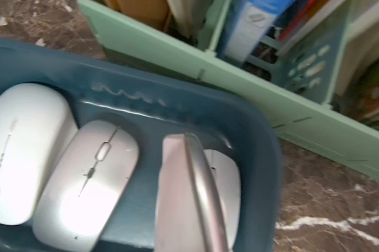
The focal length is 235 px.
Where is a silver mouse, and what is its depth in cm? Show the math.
Pixel: (88, 187)
Edge pixels: (53, 170), (117, 203)
Apparent size = sqrt((117 - 53)^2 + (203 - 170)^2) = 72 px
Real size: about 5.7 cm
Distance from the camera = focal length * real size / apparent size = 235 * 5.7 / 72 = 18.6 cm
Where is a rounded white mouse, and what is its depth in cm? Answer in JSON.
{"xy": [15, 154], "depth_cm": 18.1}
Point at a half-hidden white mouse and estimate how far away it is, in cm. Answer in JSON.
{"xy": [231, 187], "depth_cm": 20.2}
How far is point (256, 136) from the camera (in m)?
0.18
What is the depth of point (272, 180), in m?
0.17
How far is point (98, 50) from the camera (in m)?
0.23
